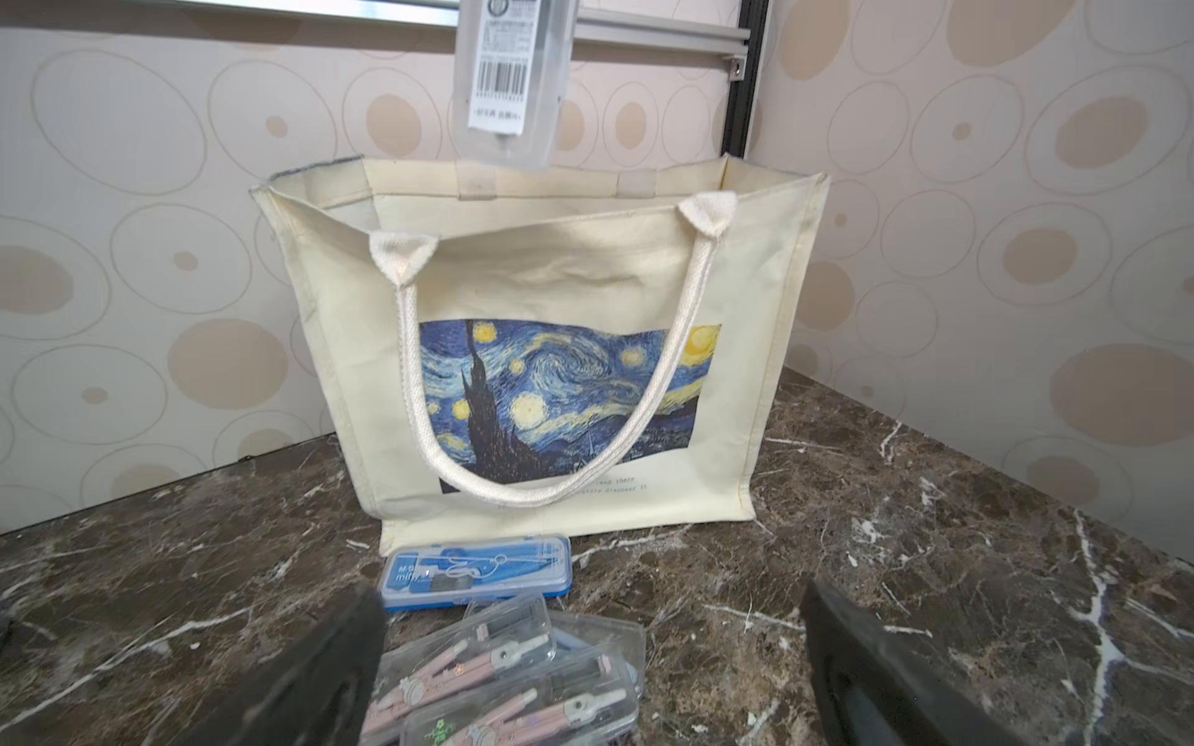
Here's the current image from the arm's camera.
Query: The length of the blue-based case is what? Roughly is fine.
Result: It measures roughly 16 cm.
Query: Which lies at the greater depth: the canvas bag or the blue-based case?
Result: That's the blue-based case.
